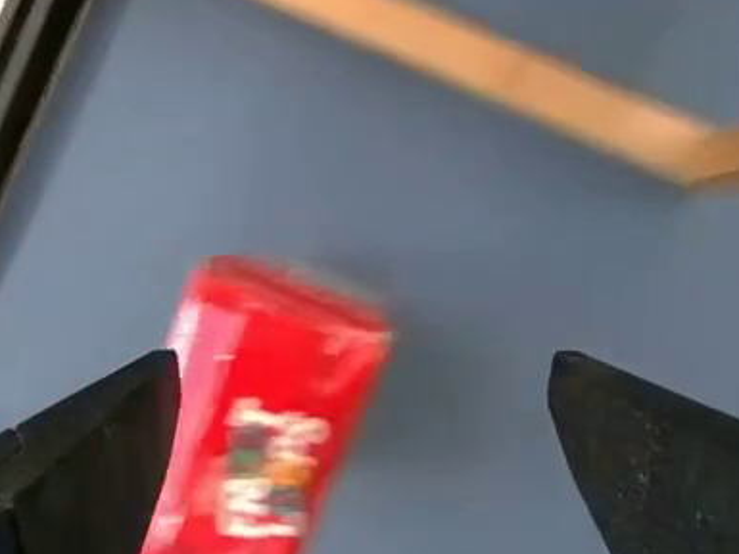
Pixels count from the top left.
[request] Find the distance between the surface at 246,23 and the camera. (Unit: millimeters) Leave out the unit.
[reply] 240
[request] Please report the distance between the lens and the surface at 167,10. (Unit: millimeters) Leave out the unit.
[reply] 243
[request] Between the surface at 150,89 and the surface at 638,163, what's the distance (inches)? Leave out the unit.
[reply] 7.5
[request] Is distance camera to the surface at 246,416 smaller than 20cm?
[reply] Yes.
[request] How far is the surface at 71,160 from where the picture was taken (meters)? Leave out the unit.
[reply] 0.247
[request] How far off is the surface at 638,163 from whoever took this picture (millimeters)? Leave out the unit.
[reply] 235
